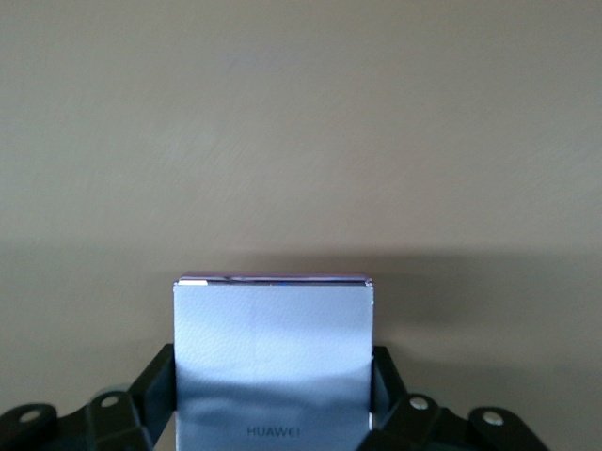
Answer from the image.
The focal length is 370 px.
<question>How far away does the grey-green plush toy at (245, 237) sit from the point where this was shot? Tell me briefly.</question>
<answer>I don't see the grey-green plush toy anywhere in the frame.</answer>
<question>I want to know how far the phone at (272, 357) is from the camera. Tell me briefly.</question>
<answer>Close to 131 millimetres.</answer>
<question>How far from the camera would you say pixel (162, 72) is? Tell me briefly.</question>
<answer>About 161 millimetres from the camera.</answer>
